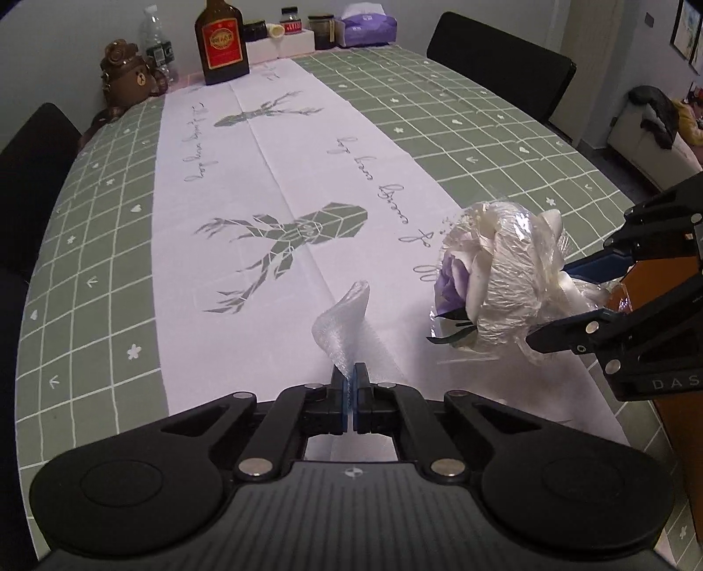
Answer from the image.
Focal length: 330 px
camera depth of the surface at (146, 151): 38.6cm
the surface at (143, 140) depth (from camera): 40.9cm
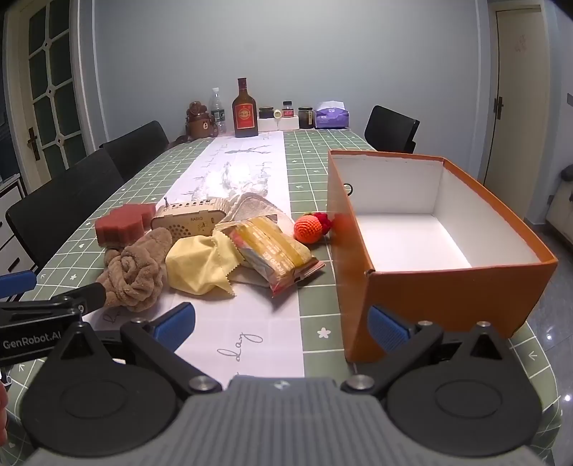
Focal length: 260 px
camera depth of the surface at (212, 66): 101.2cm
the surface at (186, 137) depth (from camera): 107.8cm
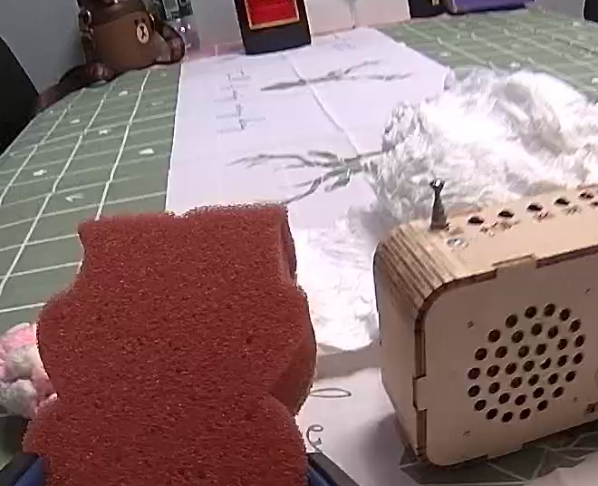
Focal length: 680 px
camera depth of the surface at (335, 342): 27.4cm
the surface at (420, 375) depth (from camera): 19.1cm
